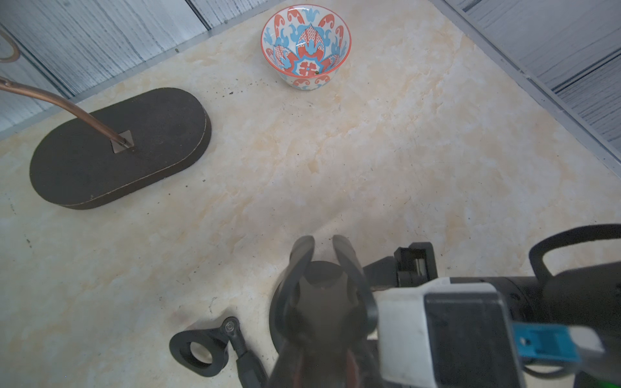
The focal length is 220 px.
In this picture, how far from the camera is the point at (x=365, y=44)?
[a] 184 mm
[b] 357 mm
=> b
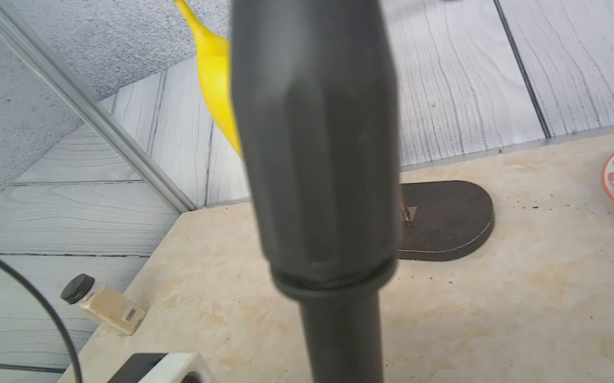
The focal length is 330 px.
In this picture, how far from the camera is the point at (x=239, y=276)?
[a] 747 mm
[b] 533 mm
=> b
